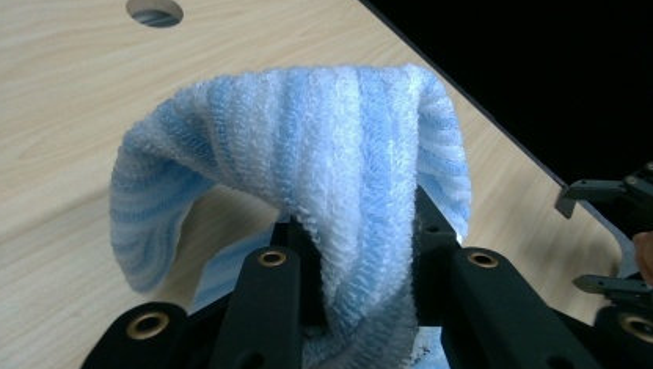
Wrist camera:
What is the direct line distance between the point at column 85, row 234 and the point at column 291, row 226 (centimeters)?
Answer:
Around 19.6 centimetres, point to point.
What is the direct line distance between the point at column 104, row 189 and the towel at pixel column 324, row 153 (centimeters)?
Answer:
Around 21.6 centimetres, point to point.
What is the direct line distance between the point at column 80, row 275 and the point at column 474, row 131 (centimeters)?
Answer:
Around 40.3 centimetres, point to point.
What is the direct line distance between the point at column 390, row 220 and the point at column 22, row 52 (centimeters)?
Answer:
Around 33.1 centimetres, point to point.
